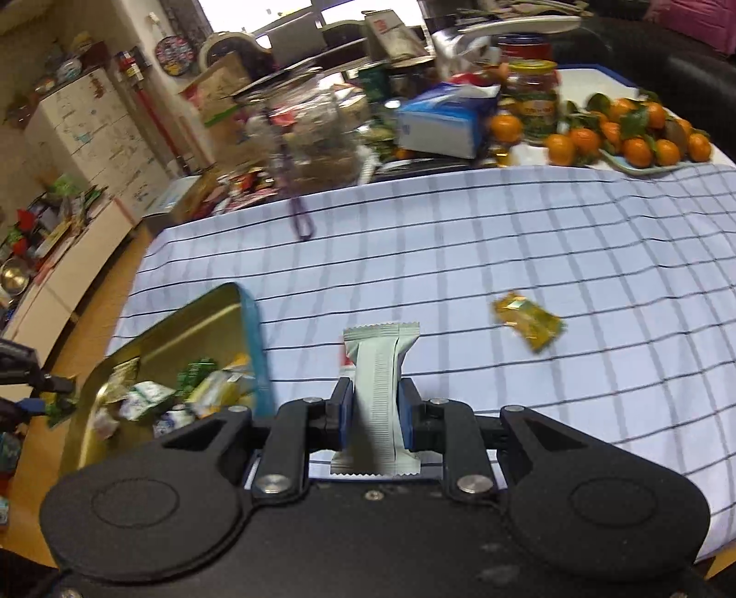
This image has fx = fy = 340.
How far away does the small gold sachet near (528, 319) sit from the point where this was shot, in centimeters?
Roughly 23.4 cm
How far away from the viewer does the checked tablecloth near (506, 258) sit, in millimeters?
Roughly 299 mm
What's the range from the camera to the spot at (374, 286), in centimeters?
Roughly 33.0 cm
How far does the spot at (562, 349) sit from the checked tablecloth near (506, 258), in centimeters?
Roughly 10.8 cm
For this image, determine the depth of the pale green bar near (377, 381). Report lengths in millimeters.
Roughly 142 mm
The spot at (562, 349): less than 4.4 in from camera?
No
